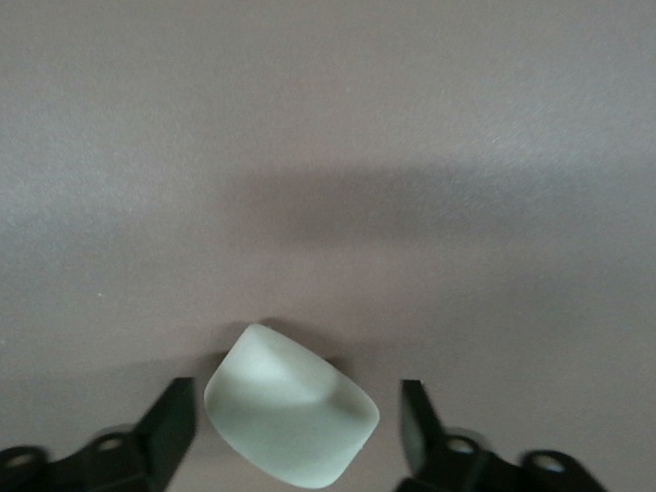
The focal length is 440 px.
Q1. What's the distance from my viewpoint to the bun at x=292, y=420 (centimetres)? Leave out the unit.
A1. 14.1

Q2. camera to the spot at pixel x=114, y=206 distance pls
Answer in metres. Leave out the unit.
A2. 0.154

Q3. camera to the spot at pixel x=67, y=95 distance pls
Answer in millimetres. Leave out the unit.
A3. 149

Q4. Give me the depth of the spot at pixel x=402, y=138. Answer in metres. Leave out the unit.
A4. 0.165

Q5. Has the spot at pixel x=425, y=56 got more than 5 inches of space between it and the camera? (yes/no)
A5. yes

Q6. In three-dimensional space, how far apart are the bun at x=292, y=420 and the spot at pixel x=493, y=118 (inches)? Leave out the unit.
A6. 5.3

